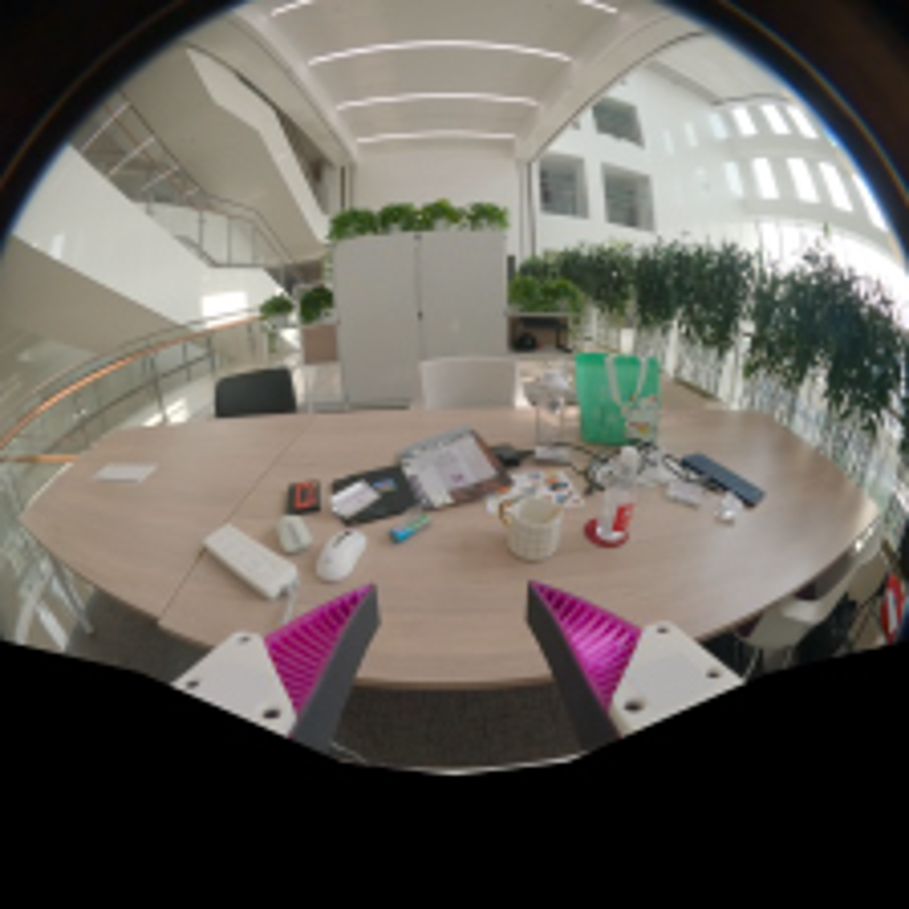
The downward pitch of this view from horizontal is 27°.
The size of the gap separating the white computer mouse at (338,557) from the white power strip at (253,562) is 3.6 cm.
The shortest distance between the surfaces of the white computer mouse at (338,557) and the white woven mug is 24.0 cm.
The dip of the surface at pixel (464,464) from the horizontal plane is 15°.
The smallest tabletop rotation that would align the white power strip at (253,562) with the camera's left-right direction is 25°.
